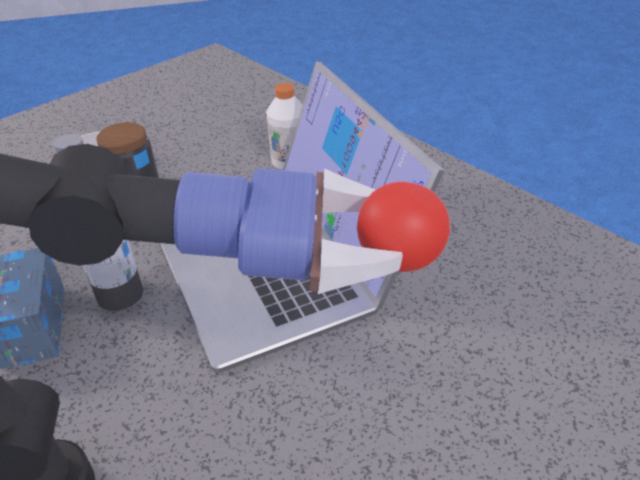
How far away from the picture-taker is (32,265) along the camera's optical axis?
74.7 centimetres

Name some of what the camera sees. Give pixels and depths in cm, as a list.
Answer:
- bottle (282,122): 96.3 cm

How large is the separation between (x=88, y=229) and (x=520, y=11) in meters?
3.59

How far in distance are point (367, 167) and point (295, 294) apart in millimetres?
184

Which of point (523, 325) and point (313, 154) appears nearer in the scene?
point (523, 325)

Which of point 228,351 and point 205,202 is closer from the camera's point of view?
point 205,202

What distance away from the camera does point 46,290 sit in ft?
2.40

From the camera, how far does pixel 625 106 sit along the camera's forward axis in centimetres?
263.2

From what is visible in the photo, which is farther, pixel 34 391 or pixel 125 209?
pixel 34 391

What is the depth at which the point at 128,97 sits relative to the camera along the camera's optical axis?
1242mm

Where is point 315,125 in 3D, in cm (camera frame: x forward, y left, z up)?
(88.6, 0.6, 16.4)

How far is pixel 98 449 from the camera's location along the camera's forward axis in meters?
0.64

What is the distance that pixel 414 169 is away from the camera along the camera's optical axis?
2.289ft

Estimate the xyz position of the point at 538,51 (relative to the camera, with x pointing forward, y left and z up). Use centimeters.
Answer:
(308.9, -109.2, 94.2)

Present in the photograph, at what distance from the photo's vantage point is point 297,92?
1.23 meters

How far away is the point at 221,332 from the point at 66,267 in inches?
10.65

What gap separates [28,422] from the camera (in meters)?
0.51

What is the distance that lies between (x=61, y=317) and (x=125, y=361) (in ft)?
0.39
